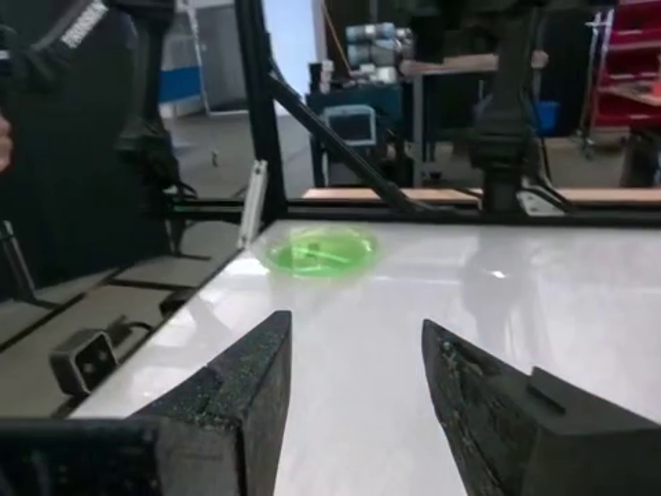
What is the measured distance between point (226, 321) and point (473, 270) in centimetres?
28.8

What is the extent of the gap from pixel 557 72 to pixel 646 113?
1.03 m

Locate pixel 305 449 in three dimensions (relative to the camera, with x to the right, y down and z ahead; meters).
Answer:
(-0.018, 0.142, 0.312)

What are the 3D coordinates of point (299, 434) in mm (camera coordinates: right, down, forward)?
(-23, 137, 325)

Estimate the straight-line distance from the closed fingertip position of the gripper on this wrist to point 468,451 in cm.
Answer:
3.9

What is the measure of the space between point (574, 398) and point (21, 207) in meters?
2.65

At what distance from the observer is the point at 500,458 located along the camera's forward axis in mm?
71

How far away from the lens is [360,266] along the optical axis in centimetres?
55.7

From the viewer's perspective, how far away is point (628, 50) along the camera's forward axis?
3.25m

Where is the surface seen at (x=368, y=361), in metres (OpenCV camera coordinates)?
(0.033, 0.100, 0.395)

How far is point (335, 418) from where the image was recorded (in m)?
0.34

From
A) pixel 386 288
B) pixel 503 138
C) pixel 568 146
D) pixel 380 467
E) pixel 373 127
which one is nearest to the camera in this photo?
pixel 380 467

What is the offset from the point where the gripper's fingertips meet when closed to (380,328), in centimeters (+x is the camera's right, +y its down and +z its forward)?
(4.4, 6.0, 33.0)

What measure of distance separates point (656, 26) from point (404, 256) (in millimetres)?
3662

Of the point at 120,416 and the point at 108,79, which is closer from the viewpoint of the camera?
the point at 120,416

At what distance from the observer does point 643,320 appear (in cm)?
42.2

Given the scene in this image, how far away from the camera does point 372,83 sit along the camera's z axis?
8.243ft

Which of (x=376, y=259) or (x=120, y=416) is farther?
(x=376, y=259)

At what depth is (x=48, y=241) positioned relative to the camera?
2279mm

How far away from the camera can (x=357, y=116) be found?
245.9cm

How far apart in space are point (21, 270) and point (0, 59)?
2.28m

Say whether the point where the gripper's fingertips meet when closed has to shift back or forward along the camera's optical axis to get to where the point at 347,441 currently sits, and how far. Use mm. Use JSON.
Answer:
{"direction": "forward", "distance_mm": 207}

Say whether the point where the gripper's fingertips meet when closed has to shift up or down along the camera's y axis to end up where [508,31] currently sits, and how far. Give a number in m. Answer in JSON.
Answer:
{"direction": "up", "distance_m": 0.287}

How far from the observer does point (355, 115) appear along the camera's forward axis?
8.059ft

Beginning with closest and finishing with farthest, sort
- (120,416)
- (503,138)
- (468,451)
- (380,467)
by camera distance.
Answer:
(468,451)
(380,467)
(120,416)
(503,138)

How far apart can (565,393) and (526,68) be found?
0.59 meters
